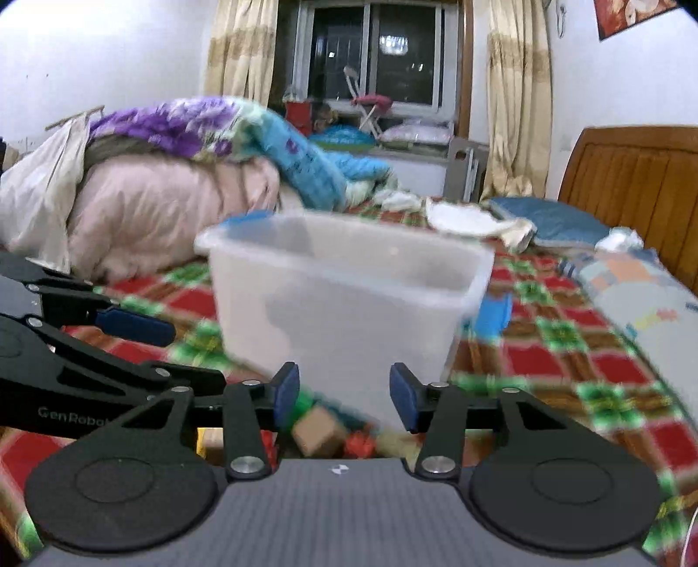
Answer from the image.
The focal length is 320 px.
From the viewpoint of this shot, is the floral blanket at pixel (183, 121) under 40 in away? Yes.
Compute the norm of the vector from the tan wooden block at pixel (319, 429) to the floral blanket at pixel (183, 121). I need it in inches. 23 in.
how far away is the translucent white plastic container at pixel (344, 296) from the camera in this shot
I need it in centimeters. 23 cm.
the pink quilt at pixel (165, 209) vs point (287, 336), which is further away The pink quilt at pixel (165, 209).
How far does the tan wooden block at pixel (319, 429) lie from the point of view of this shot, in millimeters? 226 mm.
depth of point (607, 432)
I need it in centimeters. 24 cm.
